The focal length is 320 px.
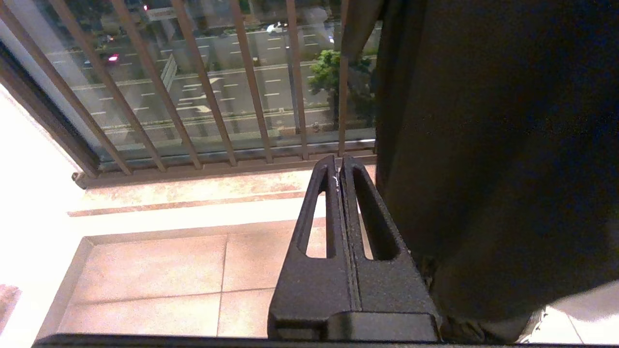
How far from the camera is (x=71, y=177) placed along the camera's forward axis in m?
1.150

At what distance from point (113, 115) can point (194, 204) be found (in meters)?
0.386

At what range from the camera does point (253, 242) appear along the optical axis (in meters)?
1.320

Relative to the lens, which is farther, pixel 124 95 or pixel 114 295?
pixel 114 295

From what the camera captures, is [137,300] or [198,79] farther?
[137,300]

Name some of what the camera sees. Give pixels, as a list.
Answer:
- black garment [493,144]

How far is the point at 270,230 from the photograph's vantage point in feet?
4.396

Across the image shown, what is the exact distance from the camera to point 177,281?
1.233 meters

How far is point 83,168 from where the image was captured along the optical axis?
1099mm

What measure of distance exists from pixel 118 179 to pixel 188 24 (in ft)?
2.182

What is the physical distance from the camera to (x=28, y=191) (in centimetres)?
103.2

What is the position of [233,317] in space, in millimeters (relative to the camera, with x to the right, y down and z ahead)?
(-285, 509, 1140)

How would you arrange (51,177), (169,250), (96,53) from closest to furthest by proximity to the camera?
1. (96,53)
2. (51,177)
3. (169,250)

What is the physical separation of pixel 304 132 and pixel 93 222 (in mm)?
919

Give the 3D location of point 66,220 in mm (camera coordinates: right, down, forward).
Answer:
(-931, 167, 1188)

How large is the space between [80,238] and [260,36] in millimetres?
1130

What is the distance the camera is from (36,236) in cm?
110.4

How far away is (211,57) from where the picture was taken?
0.852 meters
